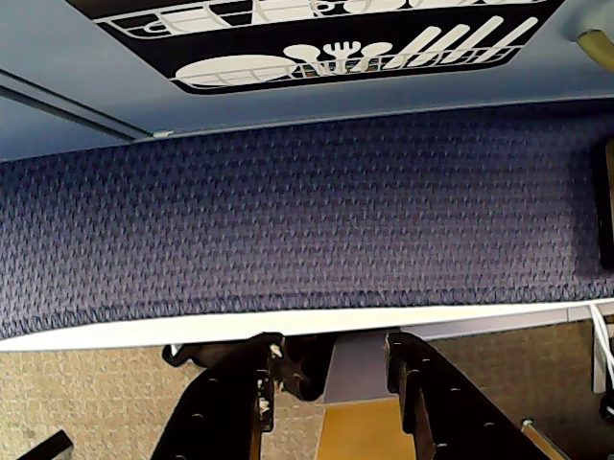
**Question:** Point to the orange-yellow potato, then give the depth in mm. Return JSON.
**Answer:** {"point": null, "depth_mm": null}

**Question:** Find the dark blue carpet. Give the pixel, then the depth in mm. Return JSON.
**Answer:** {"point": [307, 229], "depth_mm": 246}

